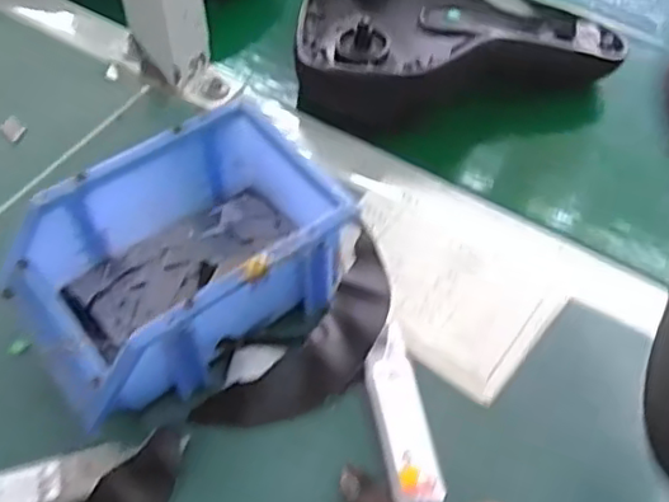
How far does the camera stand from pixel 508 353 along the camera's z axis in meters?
0.45

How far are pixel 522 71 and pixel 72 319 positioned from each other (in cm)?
37.3

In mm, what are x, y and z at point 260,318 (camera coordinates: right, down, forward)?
(-43, 39, 439)

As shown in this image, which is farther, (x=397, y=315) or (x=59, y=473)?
(x=397, y=315)

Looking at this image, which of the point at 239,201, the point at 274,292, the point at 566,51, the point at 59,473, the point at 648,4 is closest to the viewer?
the point at 59,473

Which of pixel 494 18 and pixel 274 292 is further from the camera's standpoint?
pixel 494 18

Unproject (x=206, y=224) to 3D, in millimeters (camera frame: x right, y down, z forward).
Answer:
(-84, -18, 492)

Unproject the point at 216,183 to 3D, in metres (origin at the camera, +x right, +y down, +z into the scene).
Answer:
(-0.078, -0.045, 0.497)

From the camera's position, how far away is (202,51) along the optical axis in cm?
57.6

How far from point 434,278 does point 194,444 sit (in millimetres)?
177

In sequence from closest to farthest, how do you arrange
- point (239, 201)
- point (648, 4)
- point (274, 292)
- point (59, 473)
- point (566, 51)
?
1. point (59, 473)
2. point (274, 292)
3. point (239, 201)
4. point (566, 51)
5. point (648, 4)

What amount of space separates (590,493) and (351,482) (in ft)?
0.43

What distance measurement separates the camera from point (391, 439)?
15.79 inches

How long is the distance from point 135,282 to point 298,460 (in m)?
0.15

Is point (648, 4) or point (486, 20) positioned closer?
point (486, 20)

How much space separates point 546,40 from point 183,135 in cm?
30.3

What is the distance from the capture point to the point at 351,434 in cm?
41.0

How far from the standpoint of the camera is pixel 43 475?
0.39 metres

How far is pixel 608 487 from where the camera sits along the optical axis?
0.40 metres

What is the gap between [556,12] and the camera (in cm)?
58.7

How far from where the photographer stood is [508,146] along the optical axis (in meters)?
0.62

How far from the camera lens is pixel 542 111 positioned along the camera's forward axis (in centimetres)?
60.1

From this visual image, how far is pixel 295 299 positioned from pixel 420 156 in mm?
179
